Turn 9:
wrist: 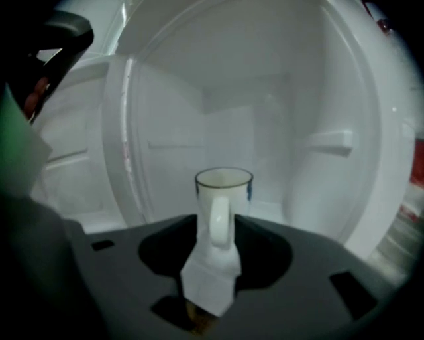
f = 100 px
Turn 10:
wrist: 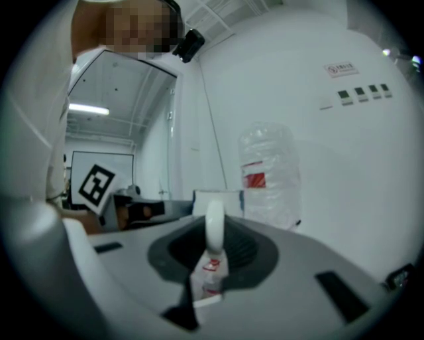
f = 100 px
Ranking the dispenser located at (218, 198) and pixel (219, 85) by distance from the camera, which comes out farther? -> Pixel (219, 85)
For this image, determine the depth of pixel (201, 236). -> 8.8cm
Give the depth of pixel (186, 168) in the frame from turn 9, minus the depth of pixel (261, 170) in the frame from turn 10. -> -12.1cm
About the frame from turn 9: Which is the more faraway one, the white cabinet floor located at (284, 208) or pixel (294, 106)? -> The white cabinet floor located at (284, 208)
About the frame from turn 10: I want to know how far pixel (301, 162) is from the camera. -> 41.7cm
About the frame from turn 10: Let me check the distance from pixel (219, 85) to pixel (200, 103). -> 28.3cm
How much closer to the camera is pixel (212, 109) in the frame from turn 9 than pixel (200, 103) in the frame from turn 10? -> 75.2cm
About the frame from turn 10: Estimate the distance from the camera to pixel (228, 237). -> 8.9cm
